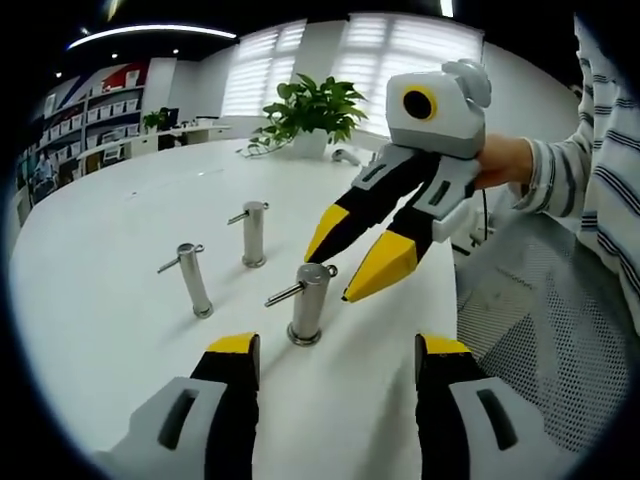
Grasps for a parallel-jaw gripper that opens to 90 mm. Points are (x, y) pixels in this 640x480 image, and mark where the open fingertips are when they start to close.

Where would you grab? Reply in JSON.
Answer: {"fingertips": [[277, 279], [348, 331]]}

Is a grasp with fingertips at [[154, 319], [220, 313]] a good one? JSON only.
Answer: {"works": false, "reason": "misses"}

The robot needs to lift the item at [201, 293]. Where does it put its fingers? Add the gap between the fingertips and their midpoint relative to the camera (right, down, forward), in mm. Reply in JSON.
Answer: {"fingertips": [[160, 301], [215, 269]], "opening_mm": 53, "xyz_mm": [-106, 29, 126]}

